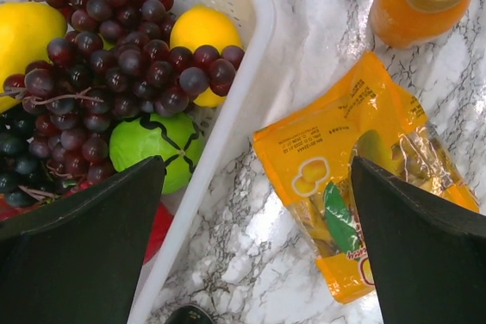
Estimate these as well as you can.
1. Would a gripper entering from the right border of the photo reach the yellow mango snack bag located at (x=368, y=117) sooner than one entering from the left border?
yes
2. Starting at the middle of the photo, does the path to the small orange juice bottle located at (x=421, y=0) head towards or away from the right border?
towards
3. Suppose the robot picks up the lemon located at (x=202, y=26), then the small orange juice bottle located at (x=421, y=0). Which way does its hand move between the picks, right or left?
right
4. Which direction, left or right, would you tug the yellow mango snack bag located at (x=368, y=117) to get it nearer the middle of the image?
left
